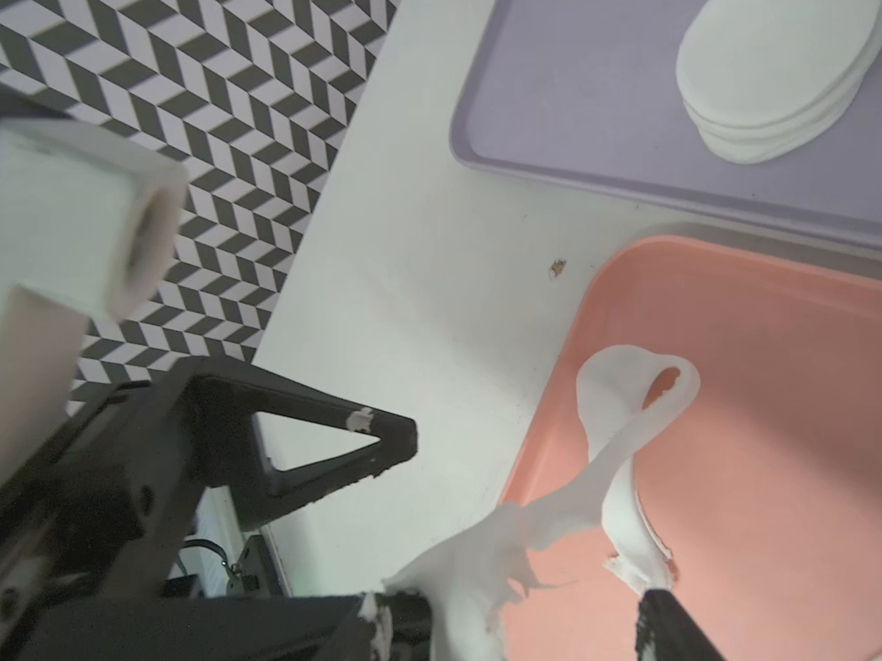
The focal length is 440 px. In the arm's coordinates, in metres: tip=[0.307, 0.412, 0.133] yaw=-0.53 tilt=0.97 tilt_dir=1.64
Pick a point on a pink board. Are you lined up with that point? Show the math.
Pink board: at (863, 480)
Spot straight below the gripper: (665, 554)
Offset right in the picture ≈ 0.066 m
Offset up in the picture ≈ 0.026 m
Picture right, in the arm's axes = (cos(yaw), sin(yaw)) = (cos(-0.53), sin(-0.53)) = (0.863, -0.506)
Picture up, in the arm's axes = (-sin(yaw), cos(yaw)) = (0.506, 0.863)
Move = offset right × picture right + offset up × picture up = 0.066 × (0.863, -0.506) + 0.026 × (0.506, 0.863) = (0.070, -0.011) m
Target = tip + move = (0.307, 0.412) + (0.070, -0.011) = (0.377, 0.401) m
Length of the move = √(0.070² + (-0.011)²) = 0.071 m
Lined up (within 0.02 m)? 0.071 ≥ 0.02, so no
